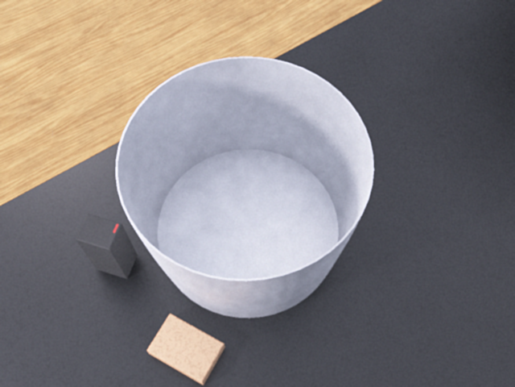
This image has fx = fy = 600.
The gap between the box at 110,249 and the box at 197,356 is 0.05 m.
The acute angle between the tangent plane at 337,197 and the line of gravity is 6 degrees.
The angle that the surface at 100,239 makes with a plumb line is 90 degrees.
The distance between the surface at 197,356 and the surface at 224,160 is 0.19 m.
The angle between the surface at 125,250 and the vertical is 0 degrees.
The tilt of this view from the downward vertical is 27 degrees.
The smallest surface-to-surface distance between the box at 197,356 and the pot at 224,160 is 0.02 m.
